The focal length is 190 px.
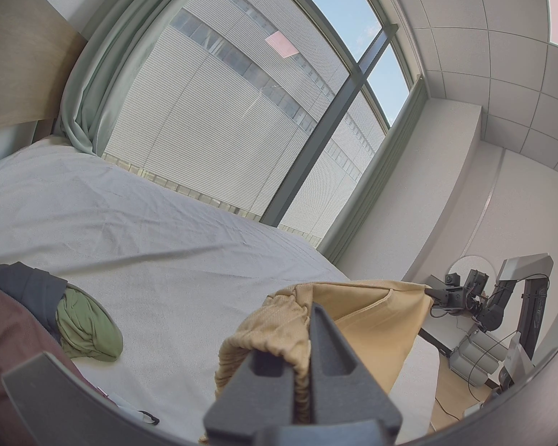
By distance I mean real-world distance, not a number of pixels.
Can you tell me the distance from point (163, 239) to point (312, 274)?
0.775m

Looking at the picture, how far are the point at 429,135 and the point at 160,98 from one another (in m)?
2.785

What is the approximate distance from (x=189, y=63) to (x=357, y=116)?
5.110 feet

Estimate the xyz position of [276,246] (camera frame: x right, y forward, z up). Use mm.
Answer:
(-19, 1160, -148)

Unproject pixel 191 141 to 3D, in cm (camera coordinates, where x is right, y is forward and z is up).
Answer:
(-56.7, 107.1, 50.5)

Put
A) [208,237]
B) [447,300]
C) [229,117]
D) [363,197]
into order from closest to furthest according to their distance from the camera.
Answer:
[447,300], [208,237], [229,117], [363,197]

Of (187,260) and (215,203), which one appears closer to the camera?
(187,260)

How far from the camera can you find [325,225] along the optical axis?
2.015 metres

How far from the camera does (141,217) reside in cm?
59.8

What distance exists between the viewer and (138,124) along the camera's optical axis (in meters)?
0.843

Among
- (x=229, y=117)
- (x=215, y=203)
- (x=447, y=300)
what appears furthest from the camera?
(x=215, y=203)

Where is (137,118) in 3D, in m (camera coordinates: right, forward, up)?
(-0.817, 0.823, 0.566)

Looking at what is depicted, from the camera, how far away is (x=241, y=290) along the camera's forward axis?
0.586 m

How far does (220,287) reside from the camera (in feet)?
1.777

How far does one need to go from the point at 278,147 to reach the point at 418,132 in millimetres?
1955

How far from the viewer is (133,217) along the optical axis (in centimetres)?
56.2

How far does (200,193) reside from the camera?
127.0 cm

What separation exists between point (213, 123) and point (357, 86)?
1.303 meters

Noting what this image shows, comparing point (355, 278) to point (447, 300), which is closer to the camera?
point (447, 300)

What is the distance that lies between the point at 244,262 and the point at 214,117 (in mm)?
939

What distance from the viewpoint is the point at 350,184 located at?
1.932 meters

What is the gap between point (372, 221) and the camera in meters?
2.086

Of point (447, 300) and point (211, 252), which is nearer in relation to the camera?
point (447, 300)
